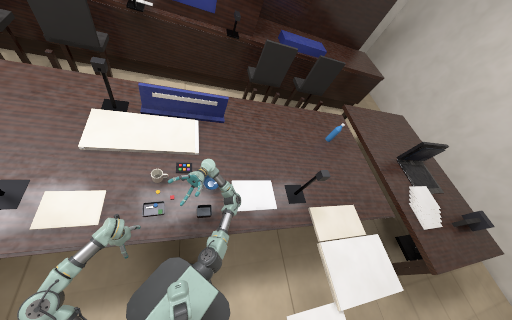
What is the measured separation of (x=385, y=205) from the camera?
2.078 metres

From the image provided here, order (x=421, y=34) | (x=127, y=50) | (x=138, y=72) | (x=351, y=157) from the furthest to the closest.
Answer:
(x=421, y=34), (x=138, y=72), (x=127, y=50), (x=351, y=157)

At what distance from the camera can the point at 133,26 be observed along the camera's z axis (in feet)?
7.551

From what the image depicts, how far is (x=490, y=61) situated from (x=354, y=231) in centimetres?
416.7

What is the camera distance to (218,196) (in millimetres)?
1499

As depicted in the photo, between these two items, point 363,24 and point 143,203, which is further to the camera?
point 363,24

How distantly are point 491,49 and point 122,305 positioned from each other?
615.6 cm

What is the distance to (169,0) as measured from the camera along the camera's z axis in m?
2.228

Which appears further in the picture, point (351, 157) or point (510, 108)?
point (510, 108)

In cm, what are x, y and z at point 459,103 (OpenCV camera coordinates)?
(381.5, -105.9, 362.8)

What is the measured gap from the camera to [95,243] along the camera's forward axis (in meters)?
0.744

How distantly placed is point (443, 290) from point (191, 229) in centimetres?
362.3

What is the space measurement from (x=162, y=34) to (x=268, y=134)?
1.879 m

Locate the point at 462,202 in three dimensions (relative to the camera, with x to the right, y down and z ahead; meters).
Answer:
(2.832, 0.583, 2.654)

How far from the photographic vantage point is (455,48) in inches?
146.18

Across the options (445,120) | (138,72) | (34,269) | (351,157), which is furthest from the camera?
(445,120)

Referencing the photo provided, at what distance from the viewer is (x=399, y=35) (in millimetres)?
4688

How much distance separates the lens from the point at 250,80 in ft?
9.060

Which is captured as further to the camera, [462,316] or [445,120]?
[445,120]

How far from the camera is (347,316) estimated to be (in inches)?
82.55

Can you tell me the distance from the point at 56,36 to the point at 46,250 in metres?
2.131

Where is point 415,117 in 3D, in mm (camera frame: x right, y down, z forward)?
(3543, -944, 4300)

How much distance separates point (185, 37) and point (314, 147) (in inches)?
84.68
